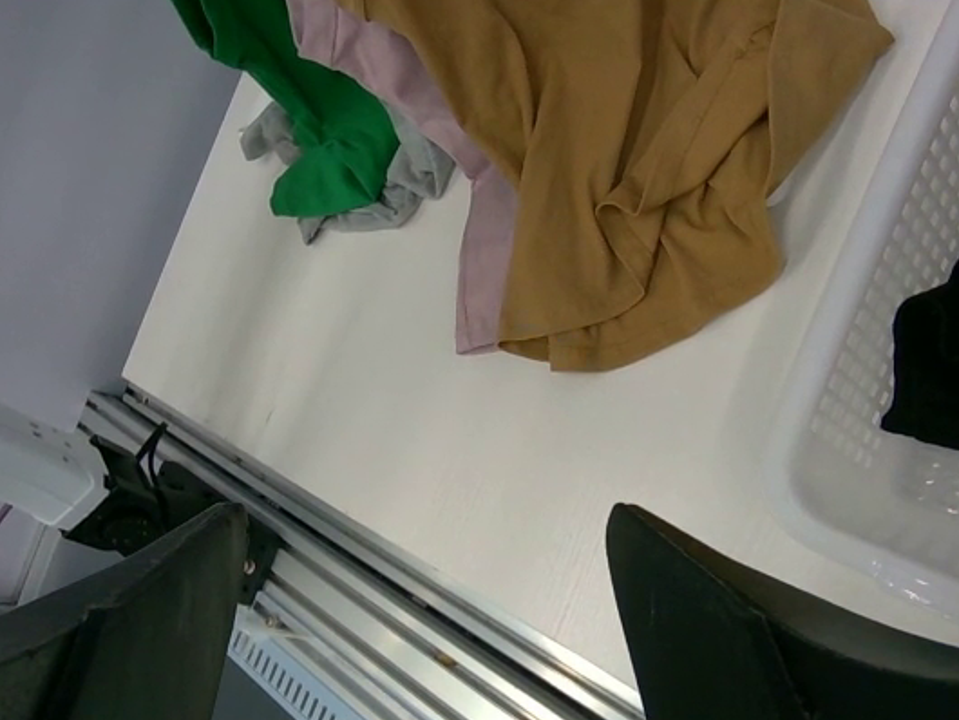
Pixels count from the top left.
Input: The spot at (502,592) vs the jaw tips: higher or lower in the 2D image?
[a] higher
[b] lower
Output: b
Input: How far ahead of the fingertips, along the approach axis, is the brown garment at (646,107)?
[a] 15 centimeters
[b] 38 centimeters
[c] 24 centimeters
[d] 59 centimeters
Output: b
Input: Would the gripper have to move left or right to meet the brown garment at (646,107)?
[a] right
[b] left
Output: a
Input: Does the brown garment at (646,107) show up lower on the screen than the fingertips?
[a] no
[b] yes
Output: a
